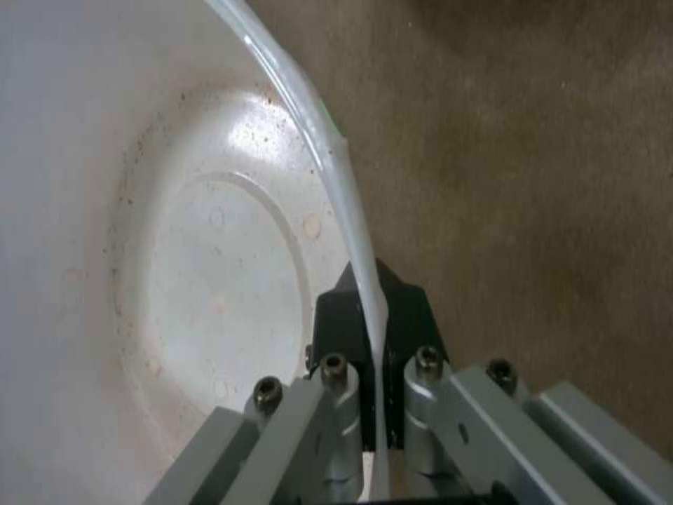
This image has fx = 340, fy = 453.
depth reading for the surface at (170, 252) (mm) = 222
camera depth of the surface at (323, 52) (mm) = 808
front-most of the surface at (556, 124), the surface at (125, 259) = surface at (125, 259)
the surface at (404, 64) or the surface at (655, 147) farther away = surface at (404, 64)
